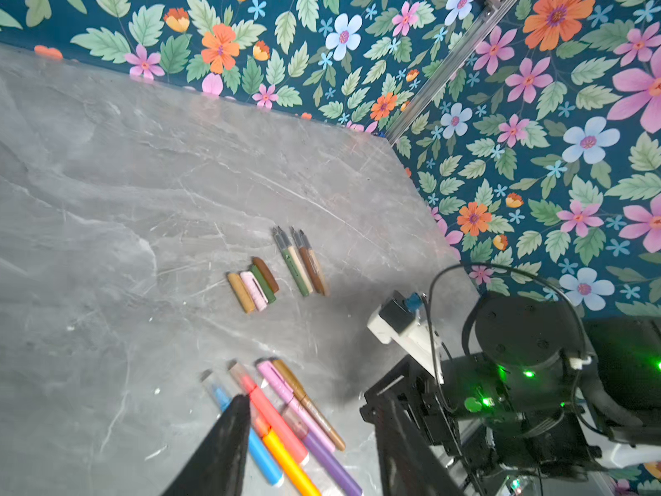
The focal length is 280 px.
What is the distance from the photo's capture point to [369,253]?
0.58 meters

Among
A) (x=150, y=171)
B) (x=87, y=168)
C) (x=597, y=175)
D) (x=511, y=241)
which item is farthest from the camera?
(x=511, y=241)

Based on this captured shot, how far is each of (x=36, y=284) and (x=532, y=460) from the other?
66.9 cm

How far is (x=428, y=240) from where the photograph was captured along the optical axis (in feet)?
2.44

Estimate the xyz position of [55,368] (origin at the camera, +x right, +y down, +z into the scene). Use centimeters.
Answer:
(-26.0, 10.7, 24.5)

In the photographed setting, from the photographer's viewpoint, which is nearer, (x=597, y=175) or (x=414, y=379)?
(x=414, y=379)

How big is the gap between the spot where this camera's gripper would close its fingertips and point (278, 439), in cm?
26.8

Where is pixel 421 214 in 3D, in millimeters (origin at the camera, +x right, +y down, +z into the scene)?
(253, -87, 797)

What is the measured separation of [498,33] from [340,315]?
77.9 cm

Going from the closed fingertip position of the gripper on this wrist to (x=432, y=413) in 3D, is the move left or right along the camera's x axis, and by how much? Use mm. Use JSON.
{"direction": "right", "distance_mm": 105}

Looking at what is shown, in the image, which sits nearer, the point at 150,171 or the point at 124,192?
the point at 124,192

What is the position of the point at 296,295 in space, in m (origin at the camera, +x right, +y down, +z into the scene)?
(-0.055, 0.070, 0.434)

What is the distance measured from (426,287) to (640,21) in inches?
23.98

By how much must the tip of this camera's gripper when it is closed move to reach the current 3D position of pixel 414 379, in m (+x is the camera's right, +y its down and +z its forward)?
(0.096, 0.082, 0.211)

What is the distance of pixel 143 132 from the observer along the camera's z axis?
0.43 metres

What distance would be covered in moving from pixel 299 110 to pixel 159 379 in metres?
0.65

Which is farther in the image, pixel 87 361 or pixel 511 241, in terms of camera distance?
pixel 511 241

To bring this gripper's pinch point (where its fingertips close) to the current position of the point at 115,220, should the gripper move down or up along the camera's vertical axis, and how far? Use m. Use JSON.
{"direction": "up", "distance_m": 0.085}

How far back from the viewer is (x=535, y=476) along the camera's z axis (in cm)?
42.5

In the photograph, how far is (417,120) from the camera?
91.0cm

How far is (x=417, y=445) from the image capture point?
6.7 centimetres

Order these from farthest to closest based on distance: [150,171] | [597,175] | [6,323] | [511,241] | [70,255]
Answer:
1. [511,241]
2. [597,175]
3. [150,171]
4. [70,255]
5. [6,323]

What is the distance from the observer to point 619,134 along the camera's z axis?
0.59 metres

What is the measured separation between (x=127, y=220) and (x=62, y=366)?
0.560ft

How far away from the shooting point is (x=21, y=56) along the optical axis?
379mm

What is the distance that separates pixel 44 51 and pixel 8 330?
0.42m

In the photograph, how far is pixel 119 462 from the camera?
0.24 meters
